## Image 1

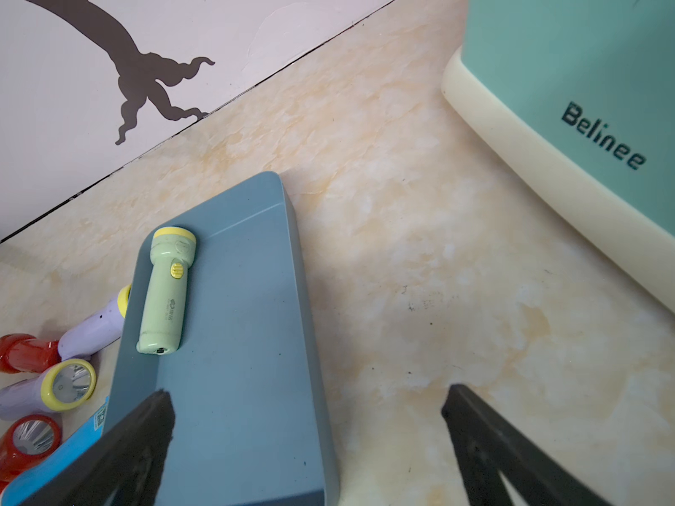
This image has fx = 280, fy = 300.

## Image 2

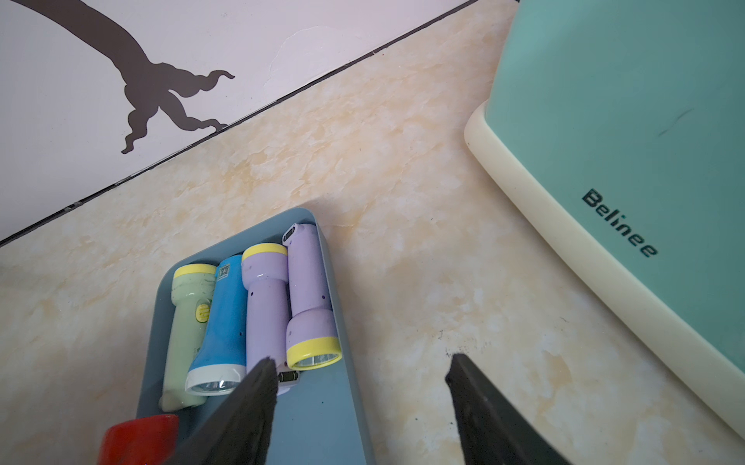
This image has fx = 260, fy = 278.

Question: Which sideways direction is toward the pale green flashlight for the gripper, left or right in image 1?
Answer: left

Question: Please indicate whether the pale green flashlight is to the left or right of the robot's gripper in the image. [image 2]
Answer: left

